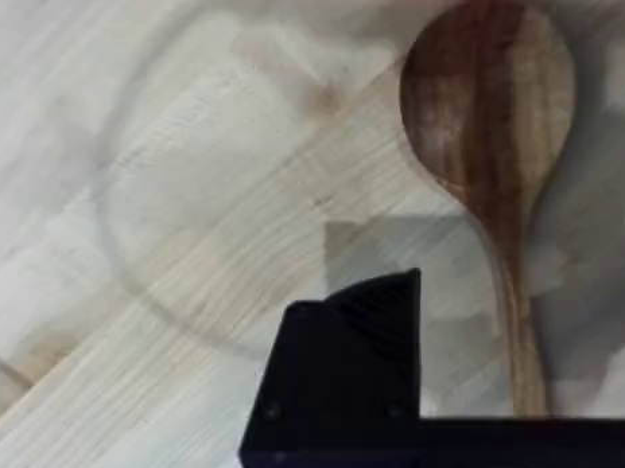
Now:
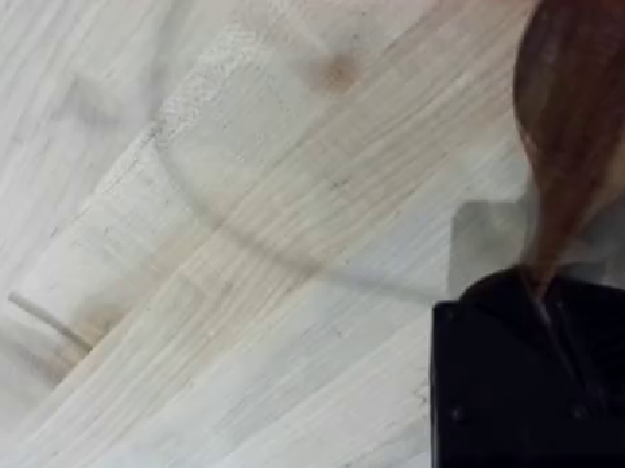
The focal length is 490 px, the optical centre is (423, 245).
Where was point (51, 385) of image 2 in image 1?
out of view
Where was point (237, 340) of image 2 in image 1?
[204, 366]
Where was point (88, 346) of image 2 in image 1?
[28, 382]
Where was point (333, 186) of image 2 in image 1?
[316, 203]
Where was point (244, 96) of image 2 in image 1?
[235, 117]
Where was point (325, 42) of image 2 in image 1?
[318, 72]
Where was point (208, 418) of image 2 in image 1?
[161, 459]
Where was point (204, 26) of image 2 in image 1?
[202, 52]
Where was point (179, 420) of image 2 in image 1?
[128, 463]
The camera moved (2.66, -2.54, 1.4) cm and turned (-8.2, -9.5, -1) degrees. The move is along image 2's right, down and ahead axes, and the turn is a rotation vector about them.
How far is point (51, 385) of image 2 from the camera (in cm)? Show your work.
Same point in image 1: out of view, so can't triangulate
Depth by eye ≈ 26.7 cm
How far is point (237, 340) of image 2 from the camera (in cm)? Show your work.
Same point in image 1: (204, 366)
Lens distortion: small
Corrected for the turn = (204, 366) rotated by (8.2, 9.5, 1) degrees = (298, 286)
Disparity in x = 298 - 237 = 61 px
Pixels from centre = 298 - 423 = -125 px
Depth = (focal length × move right - pixels from centre × move ahead) / disparity = (490 × 2.66 - (-125) × 1.4) / 61 = (1303.4 - (-175)) / 61 = 1478.4 / 61 = 24.2 cm
